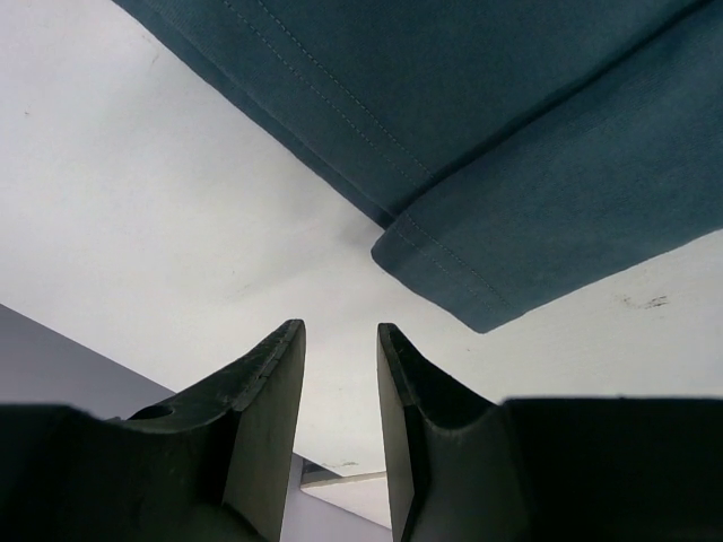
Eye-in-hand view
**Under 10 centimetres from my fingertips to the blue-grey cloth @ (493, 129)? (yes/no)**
Yes.

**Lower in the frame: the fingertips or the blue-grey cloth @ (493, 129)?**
The fingertips.

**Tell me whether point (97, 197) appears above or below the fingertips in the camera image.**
Above.

